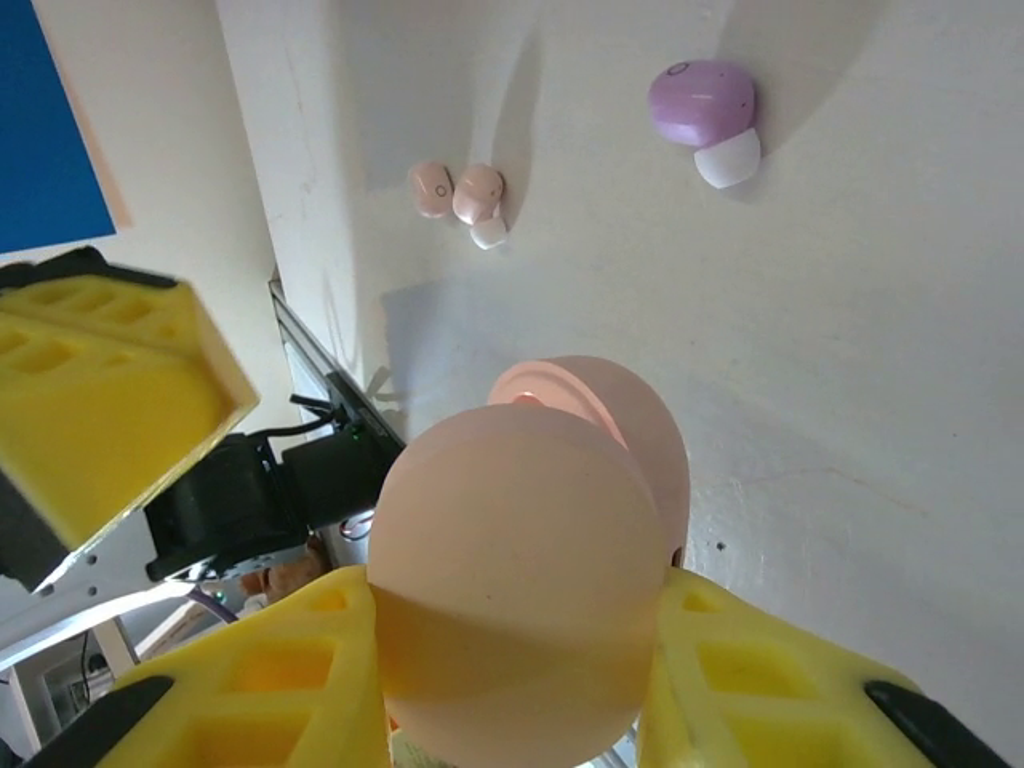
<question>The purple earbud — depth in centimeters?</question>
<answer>11.5 cm.</answer>
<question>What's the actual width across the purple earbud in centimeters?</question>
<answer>1.8 cm.</answer>
